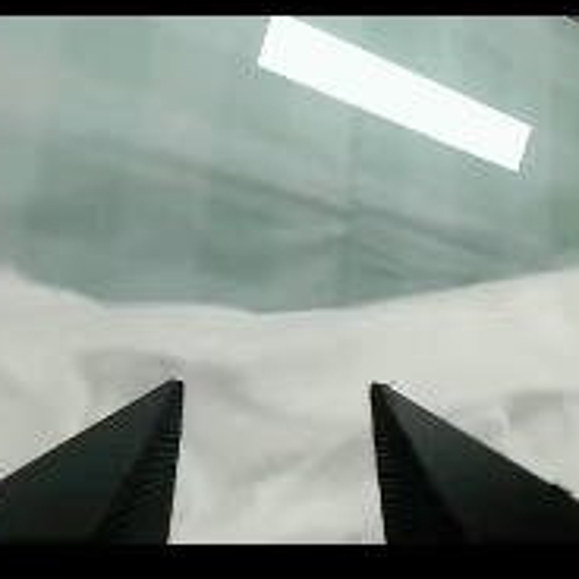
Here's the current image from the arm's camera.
- Does pixel (83, 297) sit beyond the 200 mm mark from the camera? (Y/N)
- Y.
- Depth to pixel (284, 99), please. Give it in millimeters.
- 387 mm.
- Estimate the camera's range to pixel (237, 262). Give it in millimeters.
- 359 mm.
